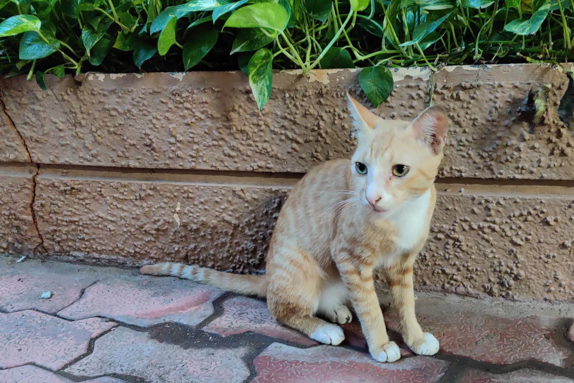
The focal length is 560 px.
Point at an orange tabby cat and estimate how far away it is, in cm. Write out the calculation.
Position in the image: (350, 236)
Edge pixels: (283, 323), (445, 115)
Size in the image = sqrt((445 - 283)^2 + (323 - 115)^2) = 264 px
Physical size: about 28.1 cm
Distance from the camera = focal length * physical size / size in the image = 560 * 28.1 / 264 = 59.6 cm
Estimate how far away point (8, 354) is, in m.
0.616
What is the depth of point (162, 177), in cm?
78.0
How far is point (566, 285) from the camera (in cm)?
66.5
